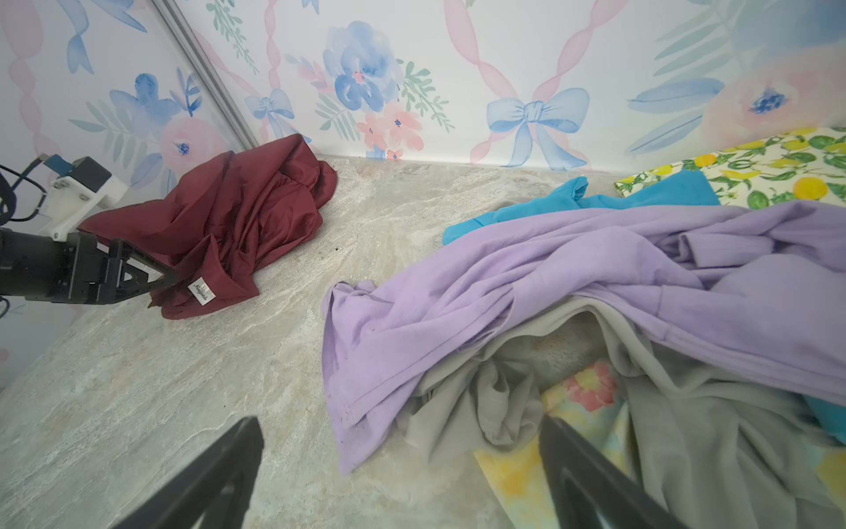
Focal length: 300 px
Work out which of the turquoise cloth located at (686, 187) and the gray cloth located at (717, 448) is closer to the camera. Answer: Between the turquoise cloth located at (686, 187) and the gray cloth located at (717, 448), the lens is nearest to the gray cloth.
